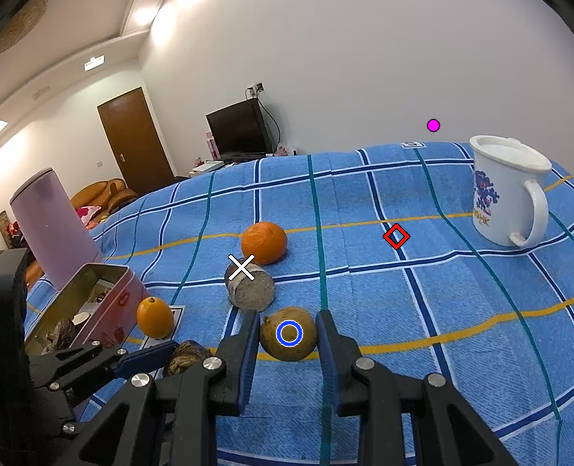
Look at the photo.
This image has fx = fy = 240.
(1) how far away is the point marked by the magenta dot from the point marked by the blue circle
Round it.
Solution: 121 centimetres
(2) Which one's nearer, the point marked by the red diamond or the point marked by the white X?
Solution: The point marked by the white X
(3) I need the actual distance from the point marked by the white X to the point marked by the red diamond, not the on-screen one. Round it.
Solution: 16 centimetres
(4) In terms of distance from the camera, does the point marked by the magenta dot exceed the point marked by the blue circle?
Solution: Yes
